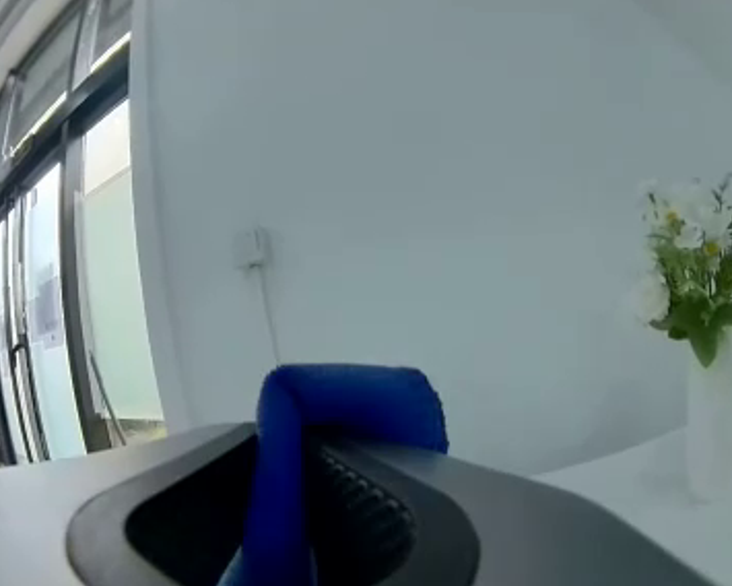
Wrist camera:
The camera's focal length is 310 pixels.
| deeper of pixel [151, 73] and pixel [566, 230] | Pixel [151, 73] |
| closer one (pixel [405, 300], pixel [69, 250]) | Pixel [405, 300] |
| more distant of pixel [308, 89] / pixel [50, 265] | Pixel [50, 265] |
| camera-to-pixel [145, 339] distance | 43.5 inches |
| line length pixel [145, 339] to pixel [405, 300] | 44.4 inches |
